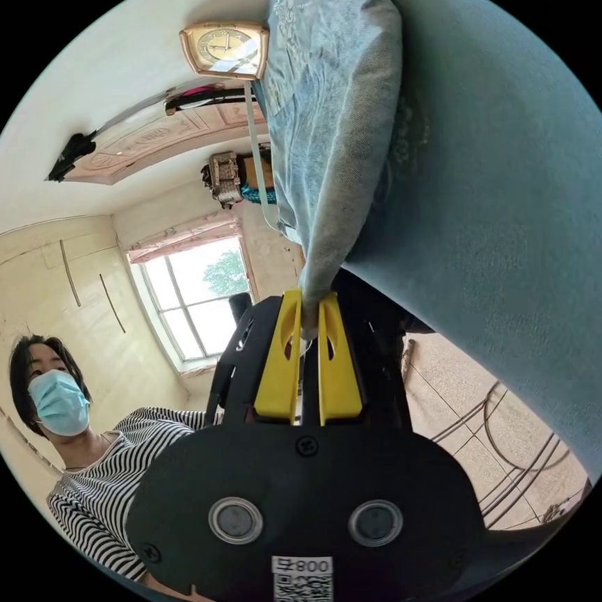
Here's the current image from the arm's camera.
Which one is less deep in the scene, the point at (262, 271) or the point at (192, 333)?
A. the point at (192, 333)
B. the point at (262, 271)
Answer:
B
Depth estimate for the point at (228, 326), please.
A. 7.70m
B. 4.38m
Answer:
B
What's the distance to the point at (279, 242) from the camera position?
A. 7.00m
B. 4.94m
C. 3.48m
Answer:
C
